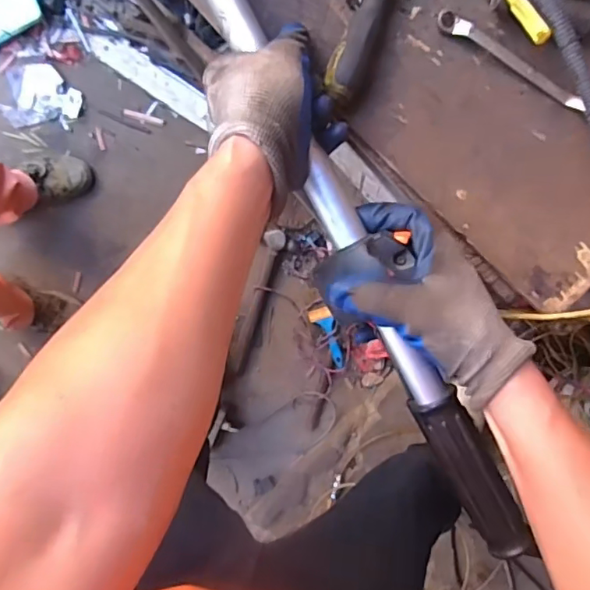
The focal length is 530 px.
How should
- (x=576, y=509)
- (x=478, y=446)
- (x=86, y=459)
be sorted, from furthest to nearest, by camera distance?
(x=478, y=446)
(x=576, y=509)
(x=86, y=459)

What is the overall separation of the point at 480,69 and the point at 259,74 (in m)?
0.176

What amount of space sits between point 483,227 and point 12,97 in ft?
3.869

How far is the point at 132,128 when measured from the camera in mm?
1235

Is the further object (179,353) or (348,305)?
(348,305)

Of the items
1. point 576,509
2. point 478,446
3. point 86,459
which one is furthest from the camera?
point 478,446

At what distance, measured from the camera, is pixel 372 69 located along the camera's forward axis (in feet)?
1.306

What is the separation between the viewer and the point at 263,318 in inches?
49.53

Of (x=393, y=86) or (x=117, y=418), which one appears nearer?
(x=117, y=418)

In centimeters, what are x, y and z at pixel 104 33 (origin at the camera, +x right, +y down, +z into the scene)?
(-42.2, -57.8, 119.0)

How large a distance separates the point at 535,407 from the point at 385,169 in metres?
0.207

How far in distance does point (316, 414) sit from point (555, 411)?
97.3 cm

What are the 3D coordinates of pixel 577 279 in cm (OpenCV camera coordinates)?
(21.8, -1.1, 40.4)

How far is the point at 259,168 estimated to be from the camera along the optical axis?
0.313 metres

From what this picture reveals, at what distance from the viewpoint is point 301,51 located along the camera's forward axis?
0.354 m

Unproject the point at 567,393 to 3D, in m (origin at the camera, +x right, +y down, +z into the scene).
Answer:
(0.590, 0.214, 1.127)

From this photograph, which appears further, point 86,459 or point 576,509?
point 576,509

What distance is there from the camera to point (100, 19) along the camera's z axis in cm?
117.7

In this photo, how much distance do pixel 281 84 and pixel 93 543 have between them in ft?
0.886

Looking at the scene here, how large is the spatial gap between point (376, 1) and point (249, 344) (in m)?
0.964

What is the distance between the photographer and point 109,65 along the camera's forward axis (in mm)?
1204

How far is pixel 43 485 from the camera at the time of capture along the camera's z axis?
0.206m

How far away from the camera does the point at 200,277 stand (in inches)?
10.53
